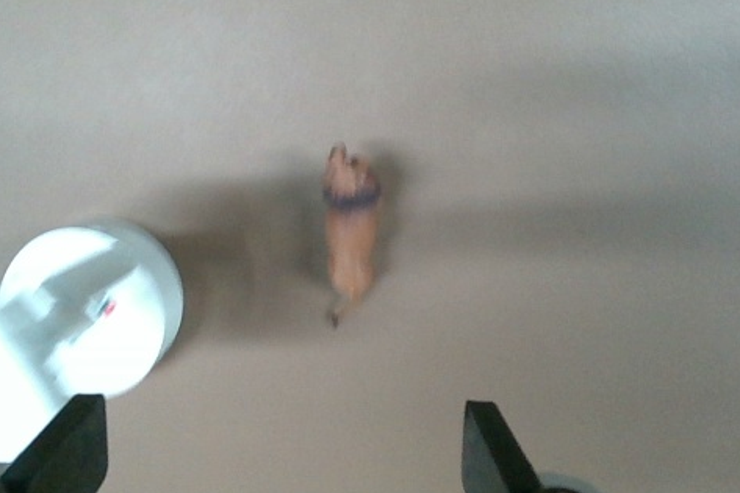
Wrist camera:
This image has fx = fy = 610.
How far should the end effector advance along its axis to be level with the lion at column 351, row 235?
19.0 cm
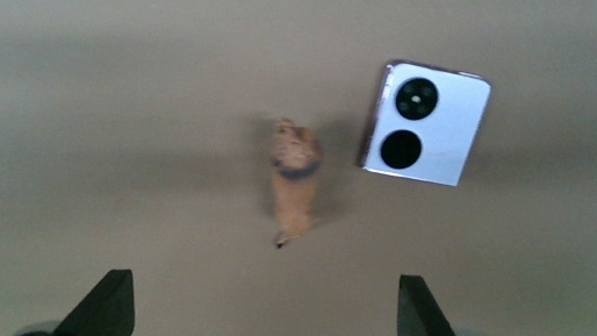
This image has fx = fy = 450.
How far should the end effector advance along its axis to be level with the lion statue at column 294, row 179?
12.2 cm
